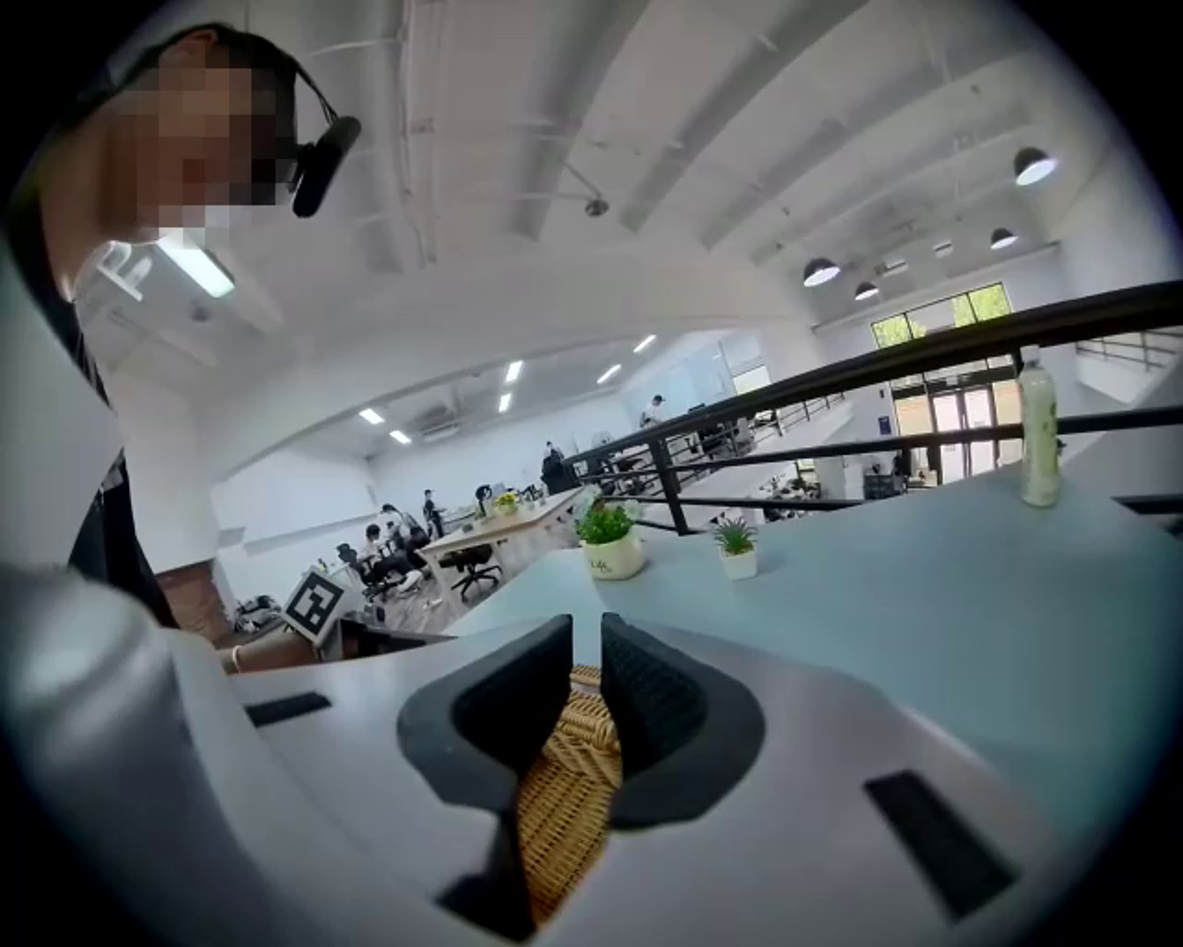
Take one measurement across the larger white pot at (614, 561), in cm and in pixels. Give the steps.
Actual span ≈ 10.9 cm
Edges: (589, 563), (643, 551)
Apparent span = √((643 - 589)² + (563 - 551)²) = 55 px
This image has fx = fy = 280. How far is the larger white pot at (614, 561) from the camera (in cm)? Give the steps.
Depth = focal length · actual span / apparent span = 280 · 10.9 / 55 = 55.5 cm
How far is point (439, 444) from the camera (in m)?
4.736
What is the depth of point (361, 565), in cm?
348.2
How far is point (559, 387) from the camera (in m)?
5.301
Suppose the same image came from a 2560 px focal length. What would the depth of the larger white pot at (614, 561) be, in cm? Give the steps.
Depth = focal length · actual span / apparent span = 2560 · 10.9 / 55 = 507.3 cm
